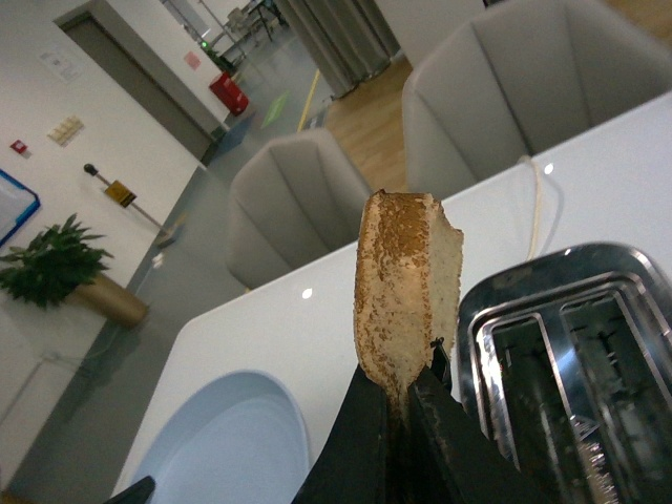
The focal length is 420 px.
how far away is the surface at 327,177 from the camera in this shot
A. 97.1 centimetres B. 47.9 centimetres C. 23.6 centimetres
A
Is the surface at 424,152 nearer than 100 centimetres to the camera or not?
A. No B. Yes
B
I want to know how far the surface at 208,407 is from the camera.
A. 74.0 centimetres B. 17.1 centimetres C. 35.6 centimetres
C
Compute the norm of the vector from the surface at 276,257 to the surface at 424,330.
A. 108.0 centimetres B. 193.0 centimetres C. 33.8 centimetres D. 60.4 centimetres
A
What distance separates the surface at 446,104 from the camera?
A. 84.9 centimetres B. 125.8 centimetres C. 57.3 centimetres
A
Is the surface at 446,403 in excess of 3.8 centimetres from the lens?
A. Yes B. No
A
